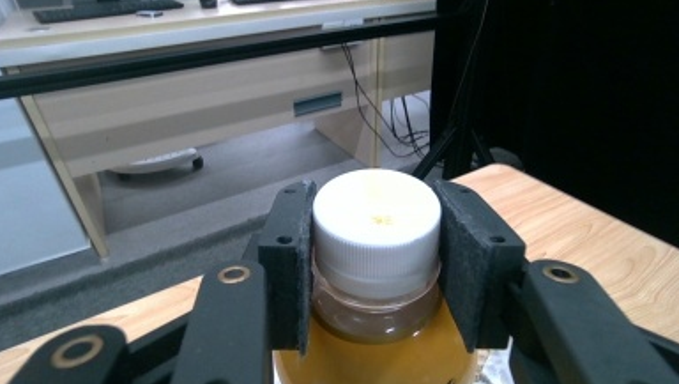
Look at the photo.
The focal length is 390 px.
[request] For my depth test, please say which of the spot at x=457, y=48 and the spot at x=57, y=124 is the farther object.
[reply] the spot at x=457, y=48
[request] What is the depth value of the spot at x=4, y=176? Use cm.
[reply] 106.4 cm
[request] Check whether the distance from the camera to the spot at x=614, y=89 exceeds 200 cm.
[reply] no
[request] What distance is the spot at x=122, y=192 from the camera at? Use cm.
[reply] 170.3 cm
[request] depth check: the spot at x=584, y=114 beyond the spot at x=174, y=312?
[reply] yes
